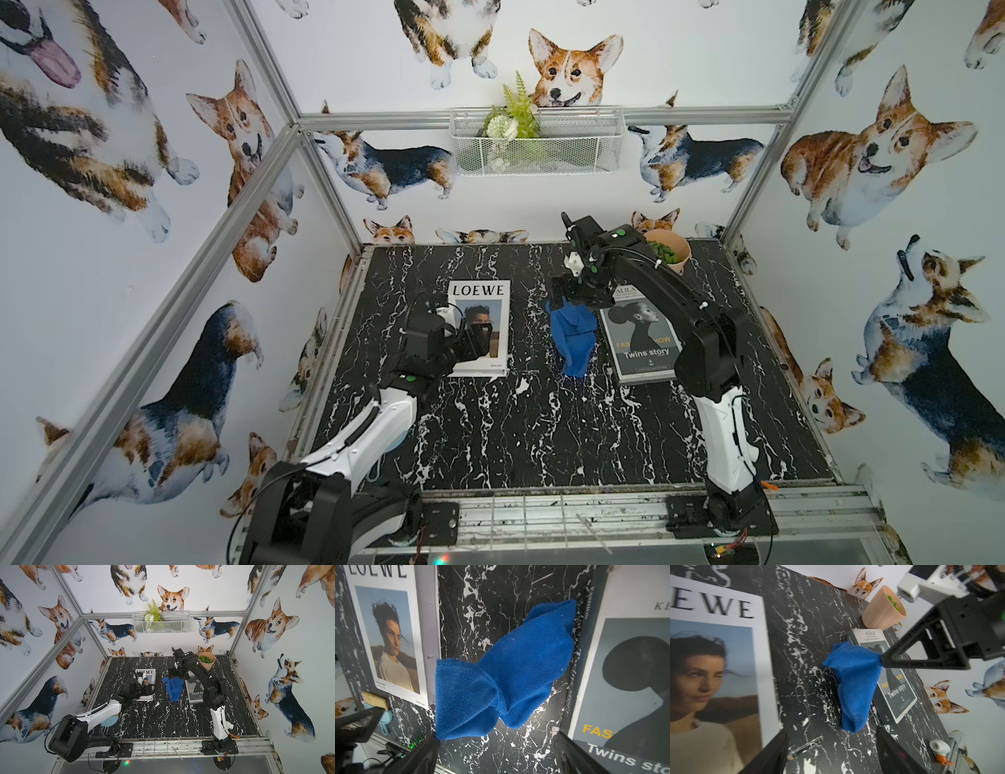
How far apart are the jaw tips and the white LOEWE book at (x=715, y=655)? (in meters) 0.205 m.
